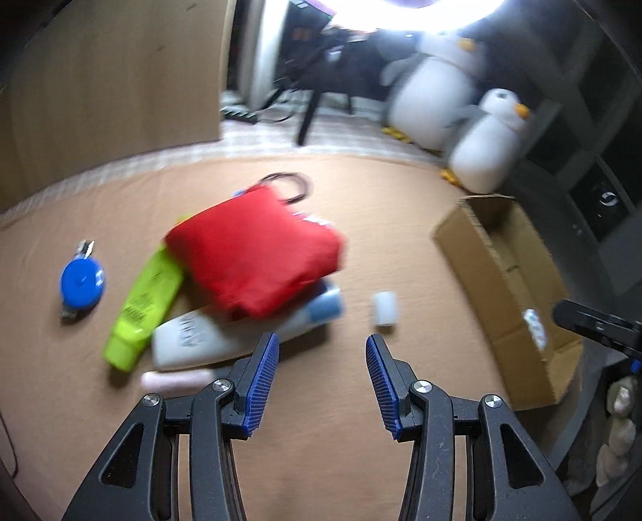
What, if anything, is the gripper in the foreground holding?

The gripper is not holding anything.

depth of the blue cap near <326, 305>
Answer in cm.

It's 17.5 centimetres away.

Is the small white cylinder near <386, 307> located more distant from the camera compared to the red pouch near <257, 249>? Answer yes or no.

Yes

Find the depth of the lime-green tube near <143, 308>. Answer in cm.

About 15.2 centimetres from the camera.

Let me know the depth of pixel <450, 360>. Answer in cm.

Around 20.9 centimetres.

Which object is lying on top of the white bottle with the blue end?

The red pouch

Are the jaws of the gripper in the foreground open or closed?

They are open.

